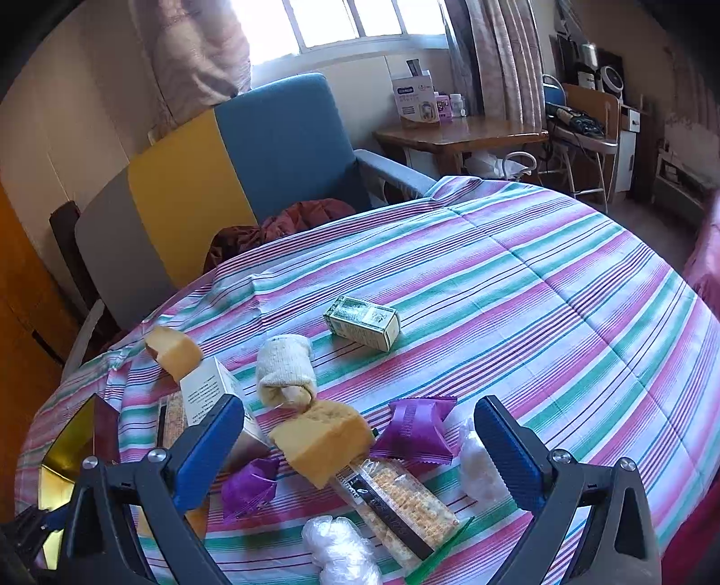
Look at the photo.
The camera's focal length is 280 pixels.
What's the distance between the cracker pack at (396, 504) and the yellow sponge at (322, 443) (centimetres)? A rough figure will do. 6 centimetres
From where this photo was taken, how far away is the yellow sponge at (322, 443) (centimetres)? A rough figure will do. 17 centimetres
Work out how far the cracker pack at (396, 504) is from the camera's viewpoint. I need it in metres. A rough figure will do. 0.15 metres
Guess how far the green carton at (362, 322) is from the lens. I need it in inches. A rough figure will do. 10 inches
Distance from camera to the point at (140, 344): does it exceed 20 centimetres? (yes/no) Yes
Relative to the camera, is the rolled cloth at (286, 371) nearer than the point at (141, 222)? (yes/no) Yes
